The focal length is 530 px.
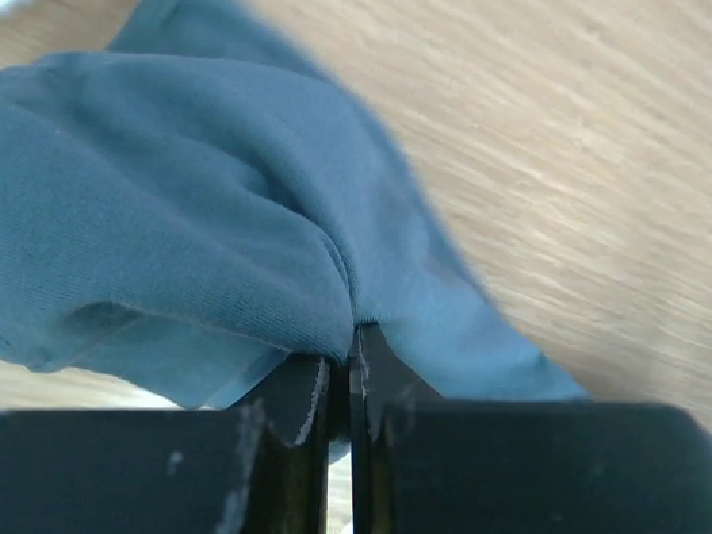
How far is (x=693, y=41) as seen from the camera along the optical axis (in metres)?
0.410

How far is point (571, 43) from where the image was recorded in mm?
372

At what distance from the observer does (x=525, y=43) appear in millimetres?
360

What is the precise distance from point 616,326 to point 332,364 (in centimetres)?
36.8

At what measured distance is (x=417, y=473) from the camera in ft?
0.113

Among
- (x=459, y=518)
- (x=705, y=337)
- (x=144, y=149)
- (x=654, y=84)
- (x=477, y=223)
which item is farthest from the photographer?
(x=705, y=337)

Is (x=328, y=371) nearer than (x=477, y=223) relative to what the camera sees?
Yes

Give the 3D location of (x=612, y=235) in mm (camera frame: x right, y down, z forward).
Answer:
(196, -24, 403)

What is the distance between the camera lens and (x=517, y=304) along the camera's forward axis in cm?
38.1

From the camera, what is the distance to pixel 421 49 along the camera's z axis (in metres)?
0.335

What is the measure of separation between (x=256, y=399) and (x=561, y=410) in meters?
0.059

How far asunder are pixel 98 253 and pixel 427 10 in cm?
27.6

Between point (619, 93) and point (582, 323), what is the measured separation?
175mm

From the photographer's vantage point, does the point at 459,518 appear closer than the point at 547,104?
Yes

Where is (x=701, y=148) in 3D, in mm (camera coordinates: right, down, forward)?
(281, -97, 425)

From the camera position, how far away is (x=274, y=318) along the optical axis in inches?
4.84

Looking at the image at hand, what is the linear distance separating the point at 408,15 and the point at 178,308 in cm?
27.0

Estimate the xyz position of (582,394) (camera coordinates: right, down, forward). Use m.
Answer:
(0.167, 0.094, 0.390)

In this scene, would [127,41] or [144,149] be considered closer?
[144,149]

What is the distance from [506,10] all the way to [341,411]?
33.3 cm

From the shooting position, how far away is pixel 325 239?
151mm

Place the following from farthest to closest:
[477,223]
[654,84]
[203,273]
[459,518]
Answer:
[654,84] → [477,223] → [203,273] → [459,518]

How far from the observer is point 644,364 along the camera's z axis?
1.410 ft
